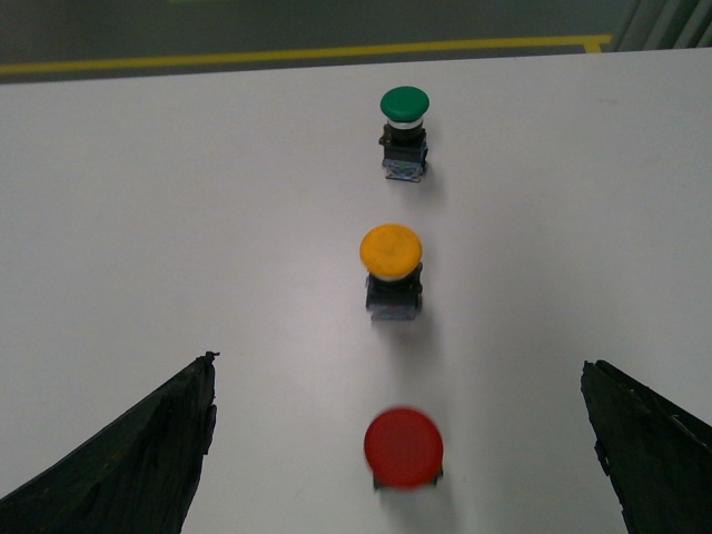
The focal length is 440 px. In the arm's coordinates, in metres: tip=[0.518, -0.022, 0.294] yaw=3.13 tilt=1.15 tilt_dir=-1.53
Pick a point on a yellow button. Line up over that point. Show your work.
Yellow button: at (392, 249)
Spot straight below the gripper: (403, 482)
Error right in the image ~ 0.000 m
Error up in the image ~ 0.127 m
Image right, in the arm's axes = (cos(yaw), sin(yaw)) = (cos(3.13), sin(3.13)) = (-1.000, 0.012)
Image up, in the arm's axes = (-sin(yaw), cos(yaw)) = (-0.012, -1.000)
Move = error right * image right + error up * image up = 0.000 * (-1.000, 0.012) + 0.127 * (-0.012, -1.000) = (-0.002, -0.127) m
New position = tip + move = (0.518, -0.022) + (-0.002, -0.127) = (0.516, -0.149) m
Distance to move = sqrt((-0.002)**2 + (-0.127)**2) = 0.127 m
Lined up to begin with (within 0.02 m)? 0.127 >= 0.02, so no
